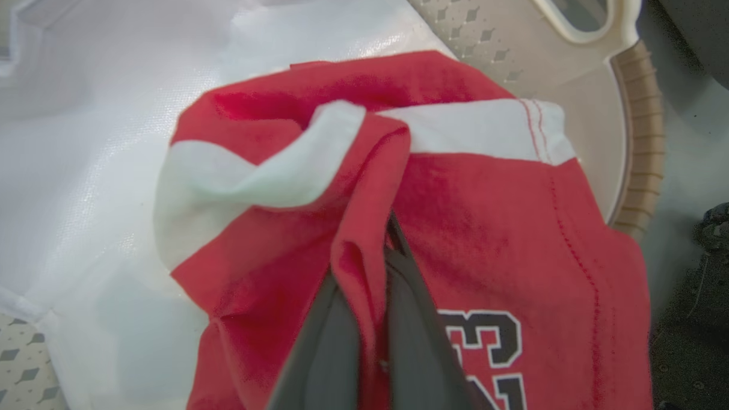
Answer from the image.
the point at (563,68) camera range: 124 mm
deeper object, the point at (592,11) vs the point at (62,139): the point at (62,139)
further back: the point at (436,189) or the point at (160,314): the point at (160,314)
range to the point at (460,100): 111 mm
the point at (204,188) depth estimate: 79 mm
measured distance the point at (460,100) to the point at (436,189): 40 mm
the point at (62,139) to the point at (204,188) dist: 116 mm
